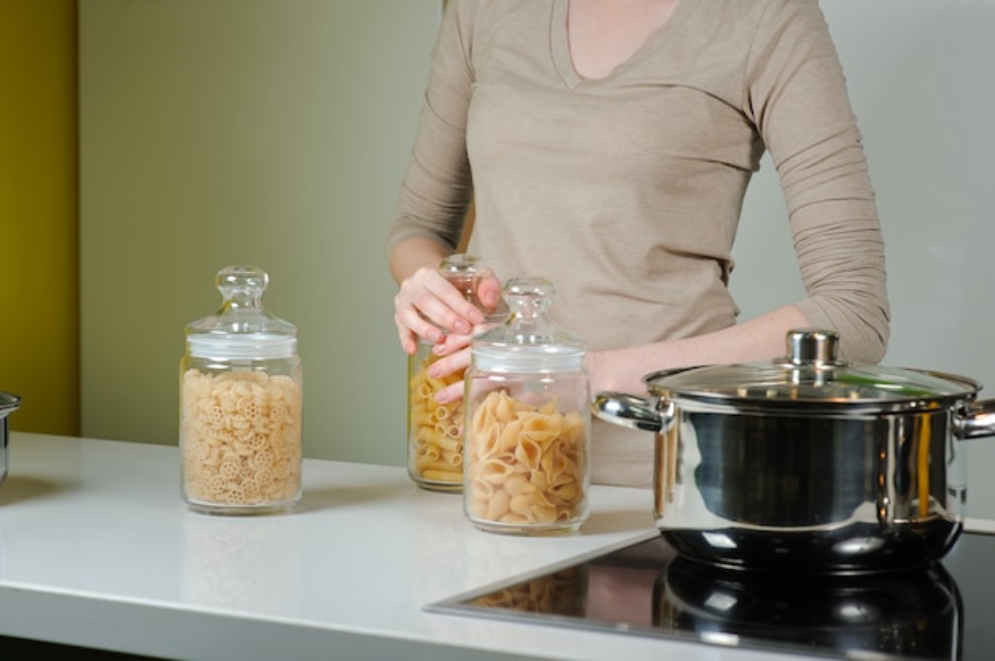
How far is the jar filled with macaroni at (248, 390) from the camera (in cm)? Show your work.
Edge pixels: (240, 266), (240, 514)
Actual span: about 20.7 cm
Span in pixels = 514 - 266 = 248 px
Focal length: about 2640 px
Distance = focal length * actual span / span in pixels = 2640 * 20.7 / 248 = 220.4 cm
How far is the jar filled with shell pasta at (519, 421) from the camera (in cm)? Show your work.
Edge pixels: (527, 279), (527, 535)
Actual span: about 20.6 cm
Span in pixels = 535 - 279 = 256 px
Distance = focal length * actual span / span in pixels = 2640 * 20.6 / 256 = 212.4 cm
